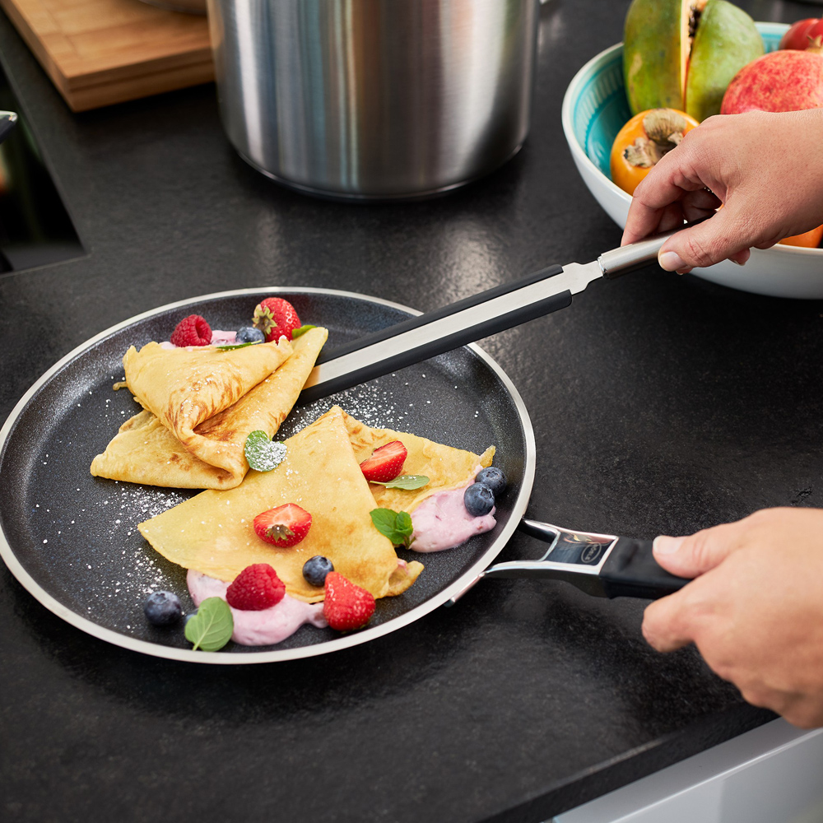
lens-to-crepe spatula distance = 702mm
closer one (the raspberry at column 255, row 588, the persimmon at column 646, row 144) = The raspberry
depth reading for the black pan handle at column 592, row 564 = 590mm
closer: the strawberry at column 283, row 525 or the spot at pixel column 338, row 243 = The strawberry at column 283, row 525
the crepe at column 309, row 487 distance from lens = 670mm
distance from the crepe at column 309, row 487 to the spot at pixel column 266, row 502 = 25mm
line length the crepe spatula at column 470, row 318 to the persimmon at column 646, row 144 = 212mm
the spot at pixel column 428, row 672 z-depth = 606mm
